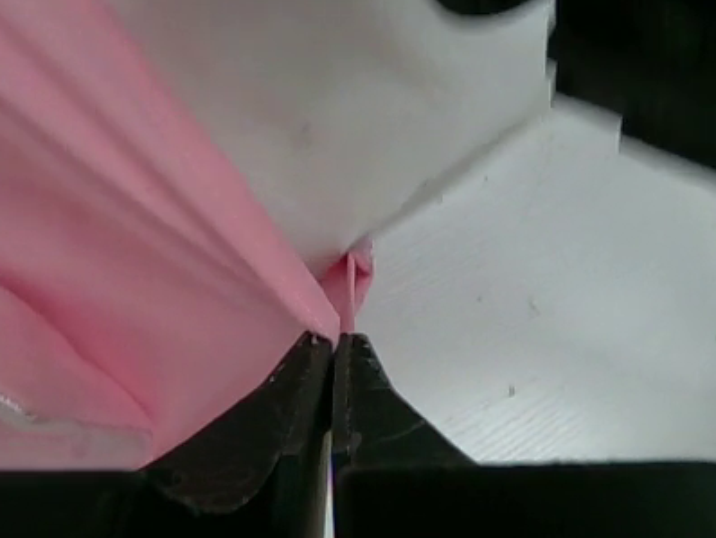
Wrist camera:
<question>What is the distance between the camera and the spot at (x=592, y=184)?</question>
<answer>~0.445 metres.</answer>
<question>Depth estimate for the spot at (x=650, y=2), please.</question>
<answer>~0.114 metres.</answer>
<question>What depth would a depth sensor at the camera report for the spot at (x=560, y=62)?</question>
<answer>~0.130 metres.</answer>
<question>Estimate the depth separation of the spot at (x=698, y=263) relative to the spot at (x=412, y=170).</question>
<answer>~0.072 metres.</answer>
